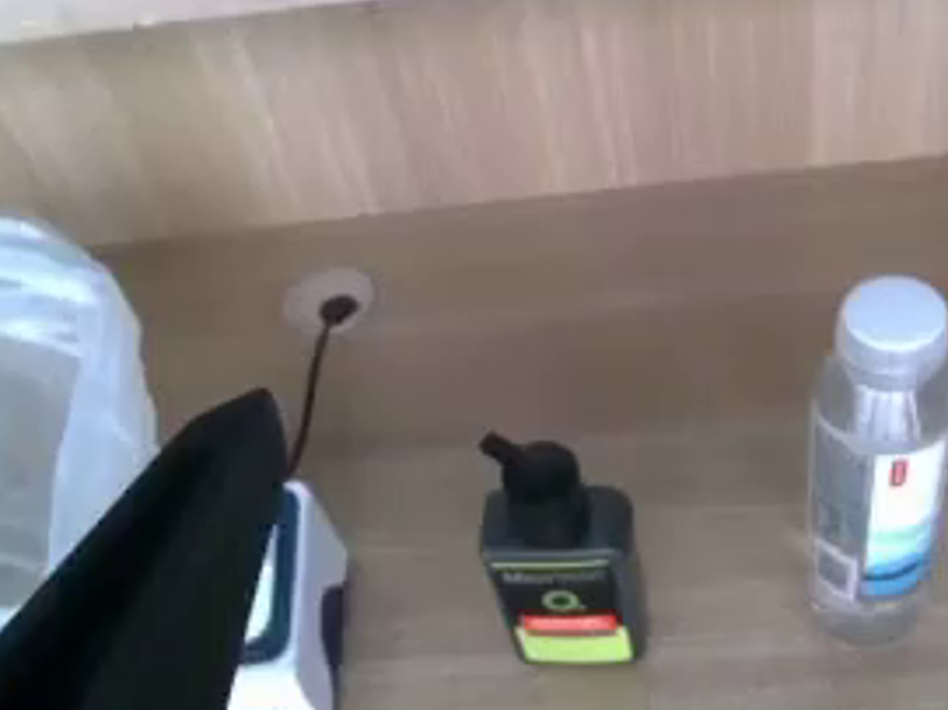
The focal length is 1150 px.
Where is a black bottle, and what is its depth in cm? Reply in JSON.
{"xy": [554, 522], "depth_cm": 46.3}
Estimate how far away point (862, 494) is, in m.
0.443
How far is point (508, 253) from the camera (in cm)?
71.8
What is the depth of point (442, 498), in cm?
61.9
